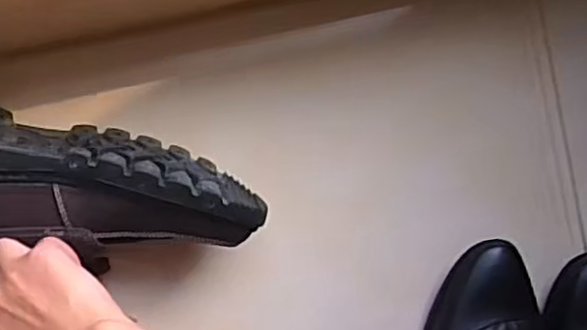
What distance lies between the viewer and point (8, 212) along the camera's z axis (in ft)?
1.36

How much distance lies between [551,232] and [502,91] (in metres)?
0.14

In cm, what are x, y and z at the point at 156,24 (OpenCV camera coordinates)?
(-11.0, -10.9, 50.7)

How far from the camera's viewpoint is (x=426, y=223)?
23.69 inches

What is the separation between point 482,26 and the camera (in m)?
0.63

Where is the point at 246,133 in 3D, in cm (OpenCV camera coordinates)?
(-4.9, -3.0, 63.6)

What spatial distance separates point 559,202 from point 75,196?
0.44m

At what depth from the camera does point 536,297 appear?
600 mm

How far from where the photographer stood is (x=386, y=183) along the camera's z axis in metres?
0.62

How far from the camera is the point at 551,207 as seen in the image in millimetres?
634

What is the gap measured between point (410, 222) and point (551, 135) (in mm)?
147

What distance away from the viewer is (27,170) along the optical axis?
417 millimetres

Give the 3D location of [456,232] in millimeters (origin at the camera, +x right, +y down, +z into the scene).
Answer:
(136, 61, 591)

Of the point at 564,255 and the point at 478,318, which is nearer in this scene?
the point at 478,318

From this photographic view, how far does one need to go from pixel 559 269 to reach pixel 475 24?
22.8cm

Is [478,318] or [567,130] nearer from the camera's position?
[478,318]

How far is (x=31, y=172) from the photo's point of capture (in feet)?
1.38

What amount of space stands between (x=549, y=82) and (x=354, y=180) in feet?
0.62

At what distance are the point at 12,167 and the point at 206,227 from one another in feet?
0.47

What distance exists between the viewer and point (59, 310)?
0.35m
